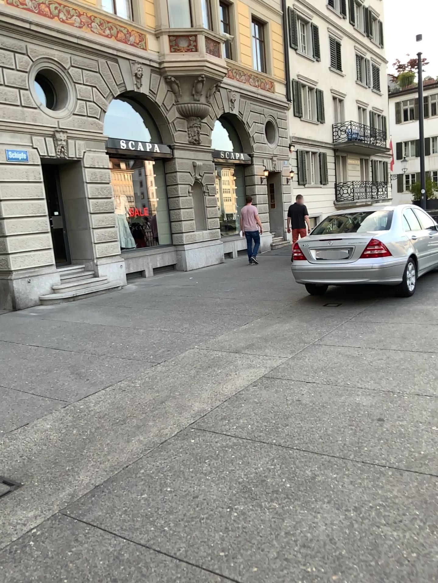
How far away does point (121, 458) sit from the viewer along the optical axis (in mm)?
3123

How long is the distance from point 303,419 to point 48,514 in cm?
175

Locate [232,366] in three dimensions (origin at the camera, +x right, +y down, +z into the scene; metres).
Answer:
(0.13, 0.75, 4.74)

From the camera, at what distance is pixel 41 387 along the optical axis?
4.52 m

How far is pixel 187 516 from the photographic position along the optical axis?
2.41 meters

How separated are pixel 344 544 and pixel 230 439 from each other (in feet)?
3.99

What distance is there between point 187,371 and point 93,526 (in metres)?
2.36

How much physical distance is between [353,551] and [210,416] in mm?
1705

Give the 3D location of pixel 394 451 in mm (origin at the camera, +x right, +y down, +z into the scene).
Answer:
(1027, 949, 2850)

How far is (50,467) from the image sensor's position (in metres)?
3.11

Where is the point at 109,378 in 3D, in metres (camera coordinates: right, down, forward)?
(-1.06, 0.85, 4.67)

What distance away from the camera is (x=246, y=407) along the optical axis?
12.2 ft

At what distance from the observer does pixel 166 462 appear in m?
3.00

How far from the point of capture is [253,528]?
2.27m

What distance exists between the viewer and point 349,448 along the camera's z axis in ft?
9.62

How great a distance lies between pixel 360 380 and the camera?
4031 mm
